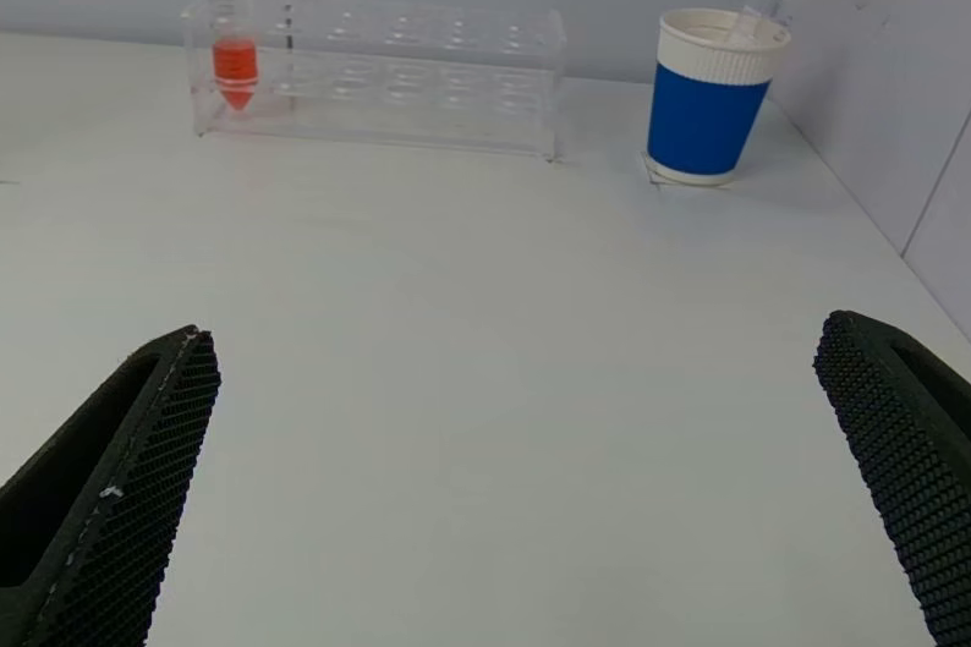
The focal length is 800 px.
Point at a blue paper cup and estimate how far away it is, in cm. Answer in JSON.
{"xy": [713, 75], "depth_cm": 45.9}
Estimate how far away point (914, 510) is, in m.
0.100
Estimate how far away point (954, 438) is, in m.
0.095
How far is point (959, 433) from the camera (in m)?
0.096
